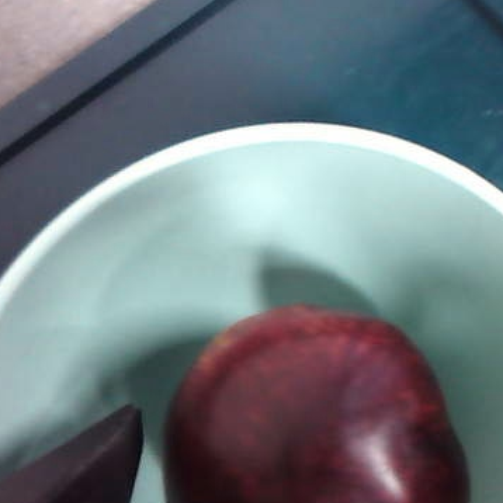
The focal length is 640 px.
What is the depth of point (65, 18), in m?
0.181
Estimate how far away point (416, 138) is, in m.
0.188
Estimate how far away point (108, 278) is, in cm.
13.1
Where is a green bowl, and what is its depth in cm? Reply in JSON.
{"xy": [240, 222], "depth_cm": 14.4}
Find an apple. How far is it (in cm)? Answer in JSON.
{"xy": [316, 472], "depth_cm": 10.2}
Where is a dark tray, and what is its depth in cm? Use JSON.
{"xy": [385, 30], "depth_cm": 19.3}
